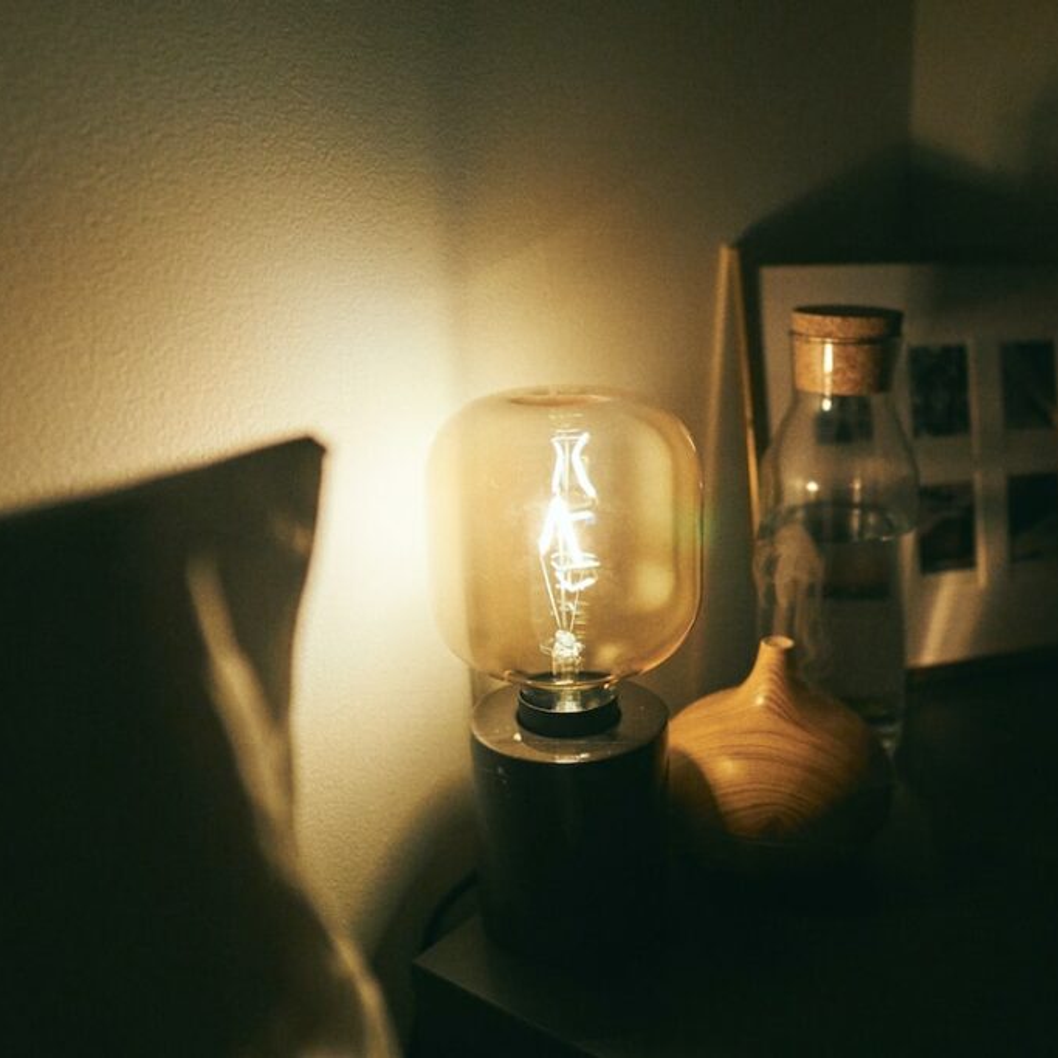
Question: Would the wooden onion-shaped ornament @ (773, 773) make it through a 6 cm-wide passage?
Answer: no

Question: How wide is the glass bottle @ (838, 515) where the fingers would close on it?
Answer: Something like 9.3 cm.

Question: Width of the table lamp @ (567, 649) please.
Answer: Something like 11.3 cm.

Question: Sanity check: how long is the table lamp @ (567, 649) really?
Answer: Looks like 27.9 cm.

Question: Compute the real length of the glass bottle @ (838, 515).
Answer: around 27.4 cm

